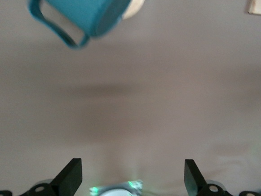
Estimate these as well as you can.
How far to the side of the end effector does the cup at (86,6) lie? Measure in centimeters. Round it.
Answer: 5cm to the left
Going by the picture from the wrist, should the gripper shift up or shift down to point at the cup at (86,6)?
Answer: up
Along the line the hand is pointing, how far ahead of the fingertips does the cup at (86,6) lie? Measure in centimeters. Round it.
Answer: roughly 3cm
